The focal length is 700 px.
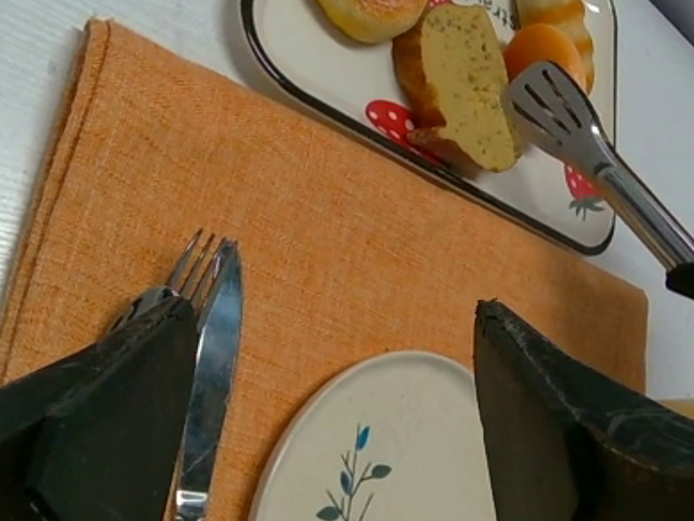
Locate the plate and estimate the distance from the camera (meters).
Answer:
[371,514], 0.353 meters

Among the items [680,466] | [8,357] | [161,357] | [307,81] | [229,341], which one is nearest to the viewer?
[680,466]

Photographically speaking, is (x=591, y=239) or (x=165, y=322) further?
(x=591, y=239)

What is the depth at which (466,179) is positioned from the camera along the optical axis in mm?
460

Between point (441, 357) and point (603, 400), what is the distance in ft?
1.005

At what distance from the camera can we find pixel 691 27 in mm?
765

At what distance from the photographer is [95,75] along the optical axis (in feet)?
0.924

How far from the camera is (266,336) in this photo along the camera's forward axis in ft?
1.105

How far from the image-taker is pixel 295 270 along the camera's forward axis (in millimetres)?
351

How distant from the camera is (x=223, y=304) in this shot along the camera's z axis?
0.323 metres

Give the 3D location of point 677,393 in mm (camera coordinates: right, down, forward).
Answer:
(290, 116, 611)

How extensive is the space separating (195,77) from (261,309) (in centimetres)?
11.1

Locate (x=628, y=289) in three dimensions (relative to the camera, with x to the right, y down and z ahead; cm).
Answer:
(22.1, 2.3, 54.6)

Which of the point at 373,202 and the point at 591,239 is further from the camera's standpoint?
the point at 591,239

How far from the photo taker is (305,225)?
0.356m

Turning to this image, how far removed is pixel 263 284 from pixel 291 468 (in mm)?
86

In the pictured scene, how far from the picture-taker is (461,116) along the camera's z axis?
430mm

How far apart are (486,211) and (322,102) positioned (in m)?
0.139
